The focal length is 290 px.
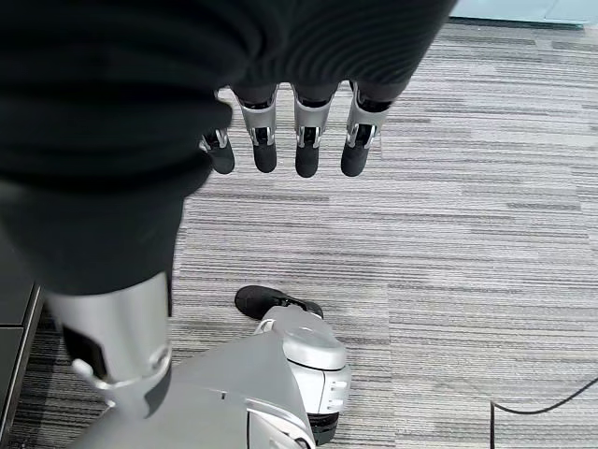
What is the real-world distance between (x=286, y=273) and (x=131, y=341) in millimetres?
561

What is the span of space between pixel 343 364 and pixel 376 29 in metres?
0.294

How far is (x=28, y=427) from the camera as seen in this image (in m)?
0.552

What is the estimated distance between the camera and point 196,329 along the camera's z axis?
59.8 cm

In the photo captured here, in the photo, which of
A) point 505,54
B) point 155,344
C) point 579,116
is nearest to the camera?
point 155,344

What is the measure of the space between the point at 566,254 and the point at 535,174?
0.191 m

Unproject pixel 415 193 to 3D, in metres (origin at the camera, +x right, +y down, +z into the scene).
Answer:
(0.298, -0.102, 0.679)

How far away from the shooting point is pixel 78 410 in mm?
557

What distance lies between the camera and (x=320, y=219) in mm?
665

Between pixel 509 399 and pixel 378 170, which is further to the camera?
pixel 378 170

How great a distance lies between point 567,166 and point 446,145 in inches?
10.75

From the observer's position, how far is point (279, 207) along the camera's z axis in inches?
26.63

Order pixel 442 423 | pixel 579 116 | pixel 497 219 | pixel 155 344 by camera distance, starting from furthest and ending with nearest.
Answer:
pixel 579 116 > pixel 497 219 > pixel 442 423 > pixel 155 344

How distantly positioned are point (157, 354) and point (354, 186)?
65.8 cm

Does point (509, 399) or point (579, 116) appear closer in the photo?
point (509, 399)

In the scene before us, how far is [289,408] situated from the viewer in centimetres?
20.1

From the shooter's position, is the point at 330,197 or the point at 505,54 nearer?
the point at 330,197

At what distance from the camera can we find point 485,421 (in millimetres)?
537

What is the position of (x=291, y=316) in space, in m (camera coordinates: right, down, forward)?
(0.008, 0.094, 0.352)

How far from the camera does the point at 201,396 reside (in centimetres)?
16.4

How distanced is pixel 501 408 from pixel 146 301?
2.309ft

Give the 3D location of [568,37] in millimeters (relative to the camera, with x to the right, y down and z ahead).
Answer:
(774, -545, 786)

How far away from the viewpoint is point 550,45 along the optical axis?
78.1 cm
